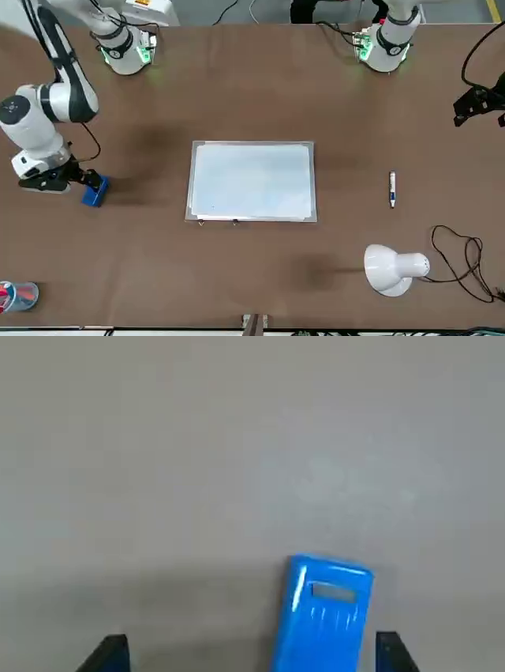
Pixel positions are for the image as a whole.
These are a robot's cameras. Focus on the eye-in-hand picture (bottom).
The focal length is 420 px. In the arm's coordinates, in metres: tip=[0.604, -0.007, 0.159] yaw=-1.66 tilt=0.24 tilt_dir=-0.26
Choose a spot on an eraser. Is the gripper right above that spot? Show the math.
Eraser: pixel (317, 646)
Spot straight below the gripper: (260, 588)
Gap right in the image ~ 0.037 m
Gap up in the image ~ -0.033 m
Image right, in the arm's axes = (cos(yaw), sin(yaw)) = (cos(-1.66), sin(-1.66)) = (-0.089, -0.996)
Image up, in the arm's axes = (-sin(yaw), cos(yaw)) = (0.996, -0.089)
Move = gap right * image right + gap up * image up = 0.037 * (-0.089, -0.996) + (-0.033) * (0.996, -0.089) = (-0.036, -0.034) m
Goal = tip + move = (0.604, -0.007) + (-0.036, -0.034) = (0.568, -0.041) m
Distance to move = sqrt((-0.036)**2 + (-0.034)**2) = 0.050 m
Lined up (within 0.02 m)? 0.050 >= 0.02, so no
